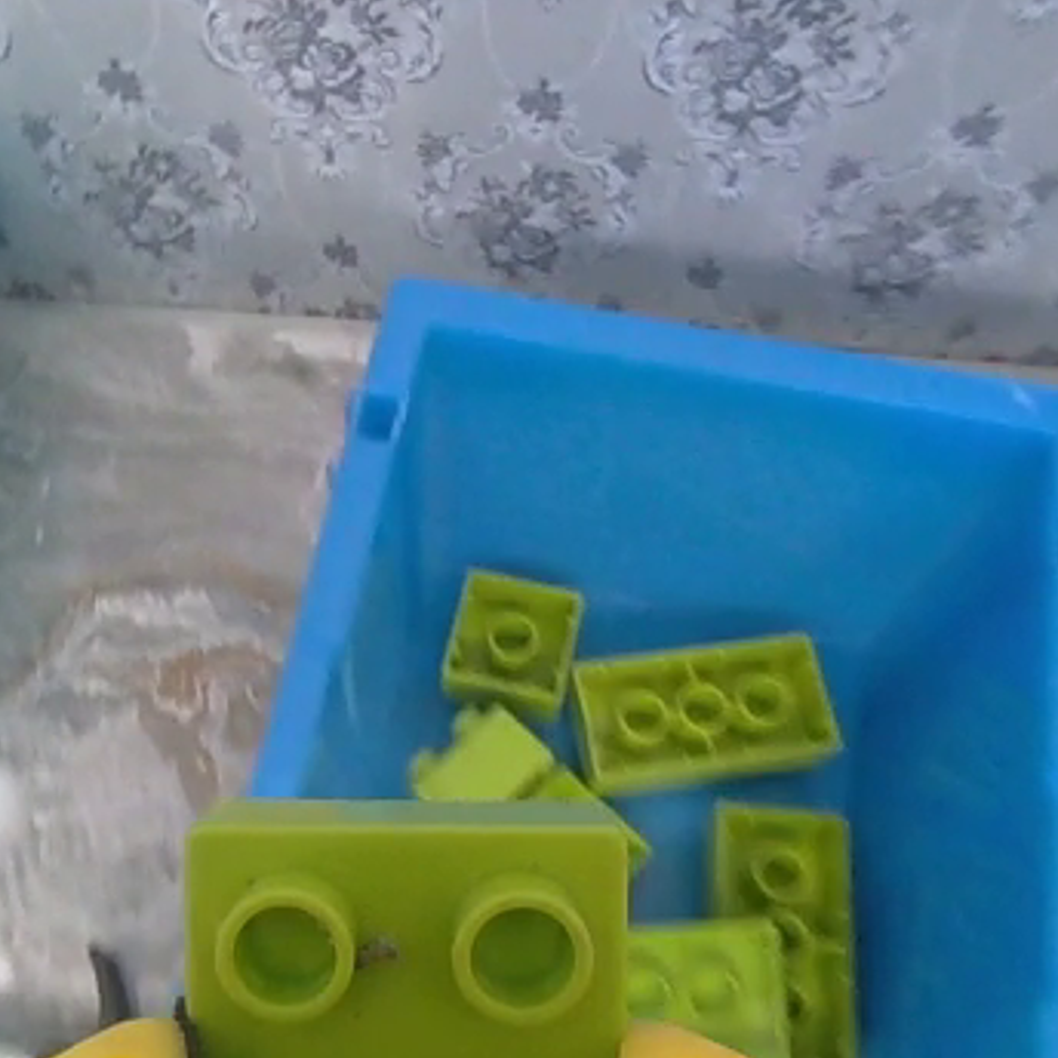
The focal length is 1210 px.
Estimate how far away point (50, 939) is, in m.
0.32
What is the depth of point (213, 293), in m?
0.41
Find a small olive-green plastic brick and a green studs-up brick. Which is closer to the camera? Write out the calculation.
Small olive-green plastic brick: pixel (681, 718), depth ≈ 31.2 cm
Green studs-up brick: pixel (407, 964), depth ≈ 8.4 cm
Depths: 8.4 < 31.2
Answer: green studs-up brick
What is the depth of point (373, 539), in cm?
24.2
